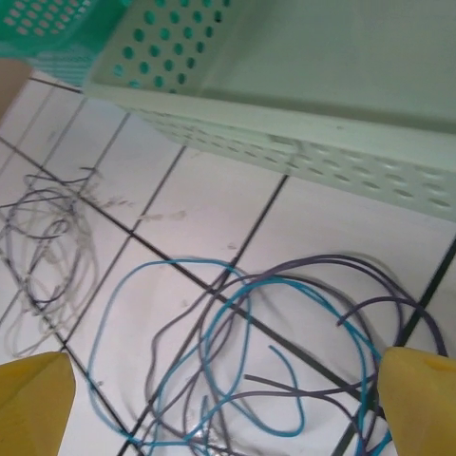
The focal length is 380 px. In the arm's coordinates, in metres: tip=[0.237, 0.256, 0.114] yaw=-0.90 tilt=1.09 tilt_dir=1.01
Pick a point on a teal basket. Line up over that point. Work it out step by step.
Teal basket: pixel (60, 35)
Where the gripper would land: (348, 402)
Error right in the picture ≈ -0.109 m
Error up in the picture ≈ 0.213 m
Picture right, in the arm's axes = (cos(yaw), sin(yaw)) = (cos(-0.90), sin(-0.90)) = (0.622, -0.783)
Picture up, in the arm's axes = (-sin(yaw), cos(yaw)) = (0.783, 0.622)
Move = error right × picture right + error up × picture up = -0.109 × (0.622, -0.783) + 0.213 × (0.783, 0.622) = (0.099, 0.218) m
New position = tip + move = (0.237, 0.256) + (0.099, 0.218) = (0.336, 0.474) m
Length of the move = √(0.099² + 0.218²) = 0.239 m
Lined up already (within 0.02 m)? 0.239 ≥ 0.02, so no
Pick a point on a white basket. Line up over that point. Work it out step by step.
White basket: pixel (429, 146)
Where the gripper would land: (348, 402)
Error right in the picture ≈ 0.059 m
Error up in the picture ≈ 0.055 m
Picture right, in the arm's axes = (cos(yaw), sin(yaw)) = (cos(-0.90), sin(-0.90)) = (0.622, -0.783)
Picture up, in the arm's axes = (-sin(yaw), cos(yaw)) = (0.783, 0.622)
Move = error right × picture right + error up × picture up = 0.059 × (0.622, -0.783) + 0.055 × (0.783, 0.622) = (0.080, -0.012) m
New position = tip + move = (0.237, 0.256) + (0.080, -0.012) = (0.317, 0.244) m
Length of the move = √(0.080² + (-0.012)²) = 0.081 m
Lined up already (within 0.02 m)? 0.081 ≥ 0.02, so no
